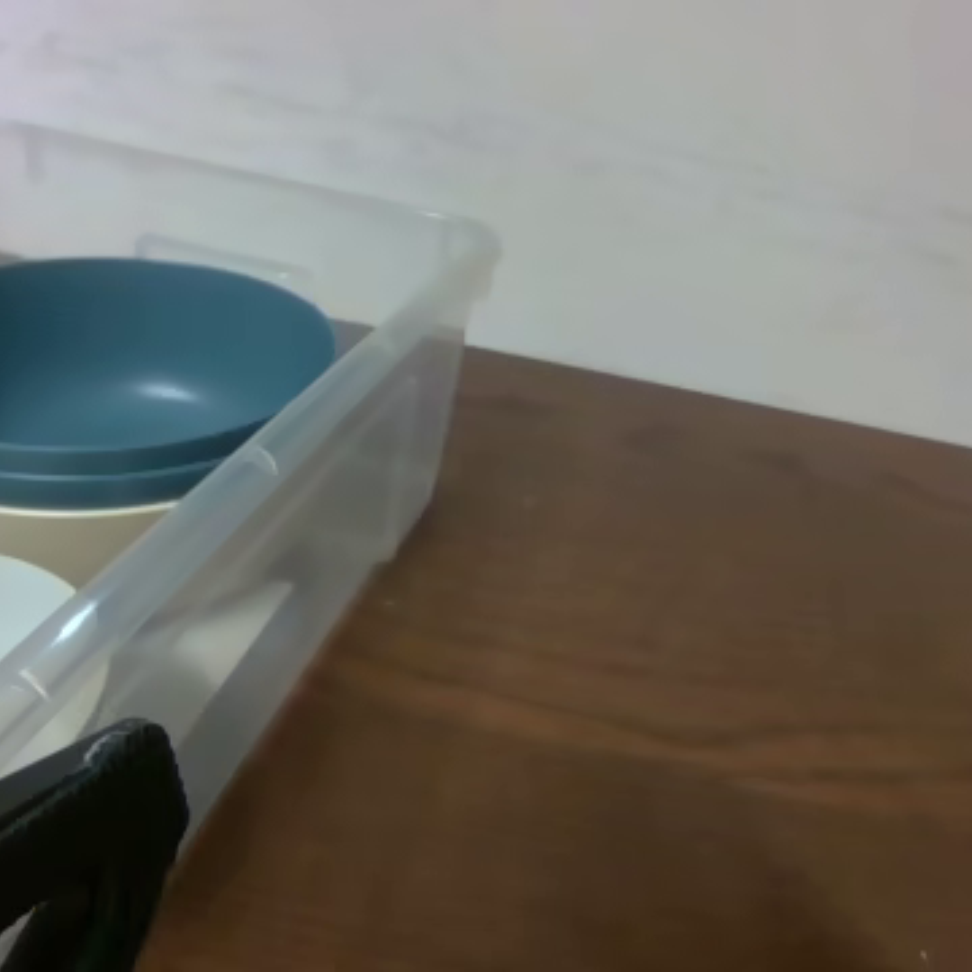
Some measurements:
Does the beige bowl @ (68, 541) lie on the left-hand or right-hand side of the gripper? left
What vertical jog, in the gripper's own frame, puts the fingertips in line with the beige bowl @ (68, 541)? 59mm down
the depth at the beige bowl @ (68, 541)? 273mm
